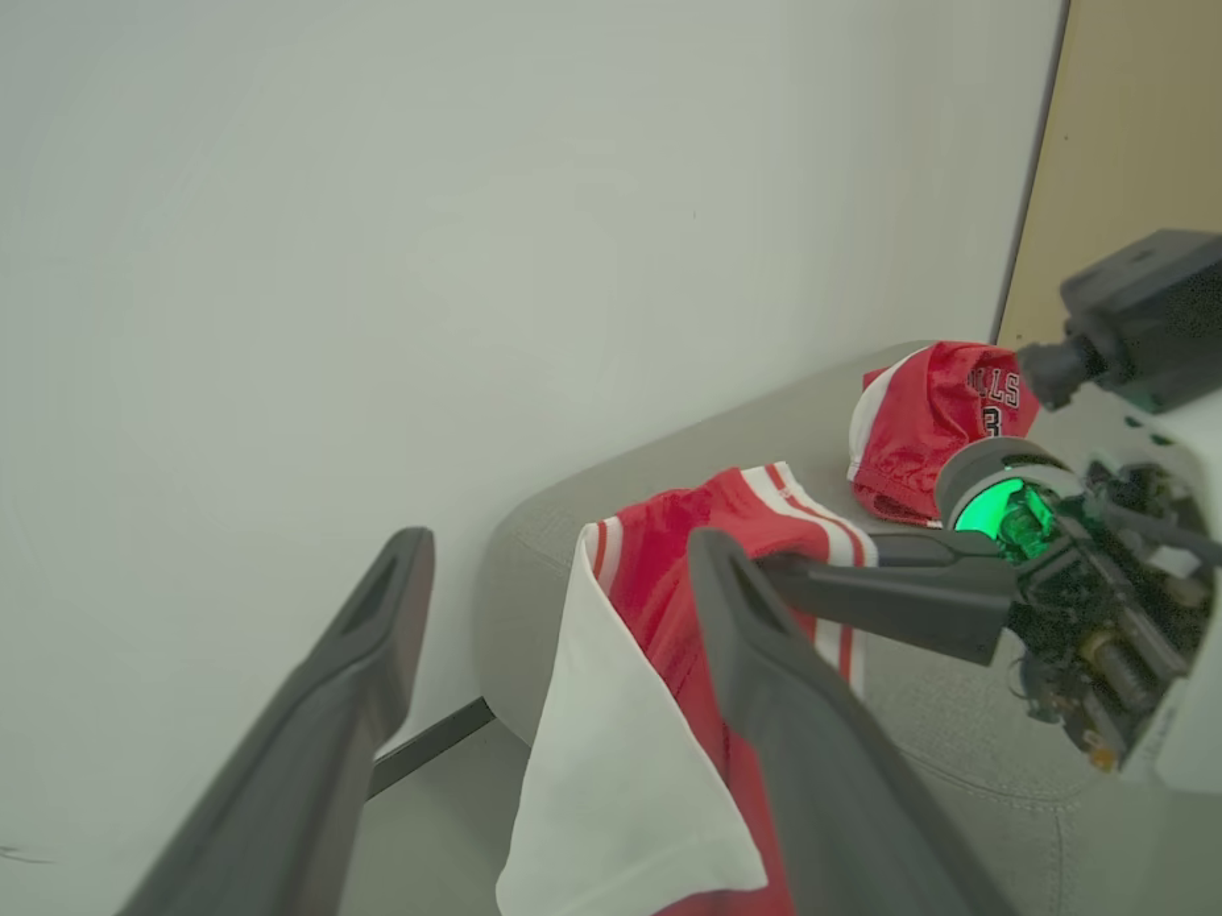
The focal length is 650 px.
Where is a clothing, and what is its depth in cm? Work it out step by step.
Pixel: (947, 400)
Opposite edges: (858, 496), (1000, 348)
Size in pixels = √((1000 − 858)² + (496 − 348)²) = 205 px
Actual size ≈ 15.1 cm
Distance = focal length × actual size / size in pixels = 650 × 15.1 / 205 = 47.9 cm
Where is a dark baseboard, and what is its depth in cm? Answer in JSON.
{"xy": [465, 716], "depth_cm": 75.8}
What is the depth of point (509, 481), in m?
0.68
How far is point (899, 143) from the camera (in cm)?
99.5
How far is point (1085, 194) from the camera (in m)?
1.35
